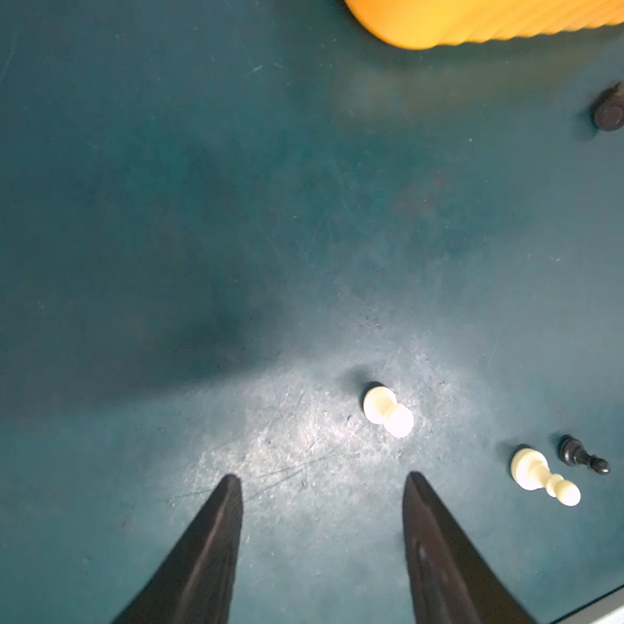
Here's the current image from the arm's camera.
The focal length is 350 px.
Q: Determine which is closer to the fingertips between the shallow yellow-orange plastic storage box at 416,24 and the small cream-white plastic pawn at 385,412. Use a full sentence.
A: Between the shallow yellow-orange plastic storage box at 416,24 and the small cream-white plastic pawn at 385,412, my fingertips are closest to the small cream-white plastic pawn.
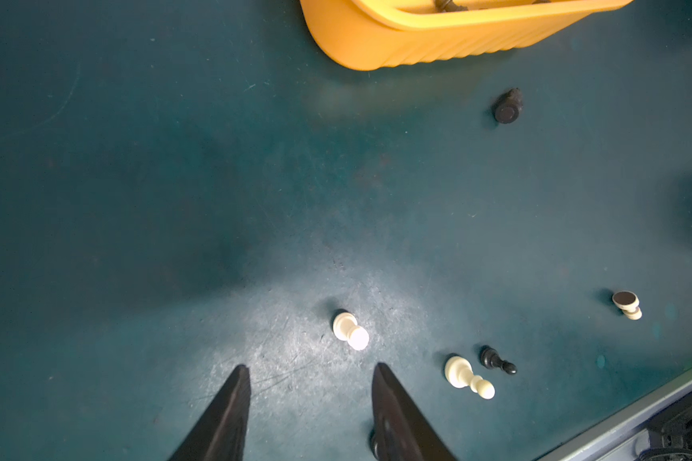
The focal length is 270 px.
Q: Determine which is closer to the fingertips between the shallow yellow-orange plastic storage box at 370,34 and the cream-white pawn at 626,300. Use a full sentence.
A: Between the shallow yellow-orange plastic storage box at 370,34 and the cream-white pawn at 626,300, my fingertips are closest to the shallow yellow-orange plastic storage box.
